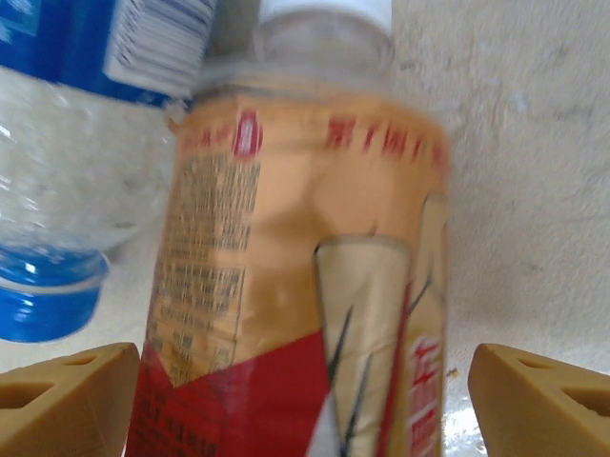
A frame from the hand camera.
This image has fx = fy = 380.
[request] Within 0.044 m, is the end effector aimed at the blue-labelled bottle at (77, 143)? (Y/N)
[reply] N
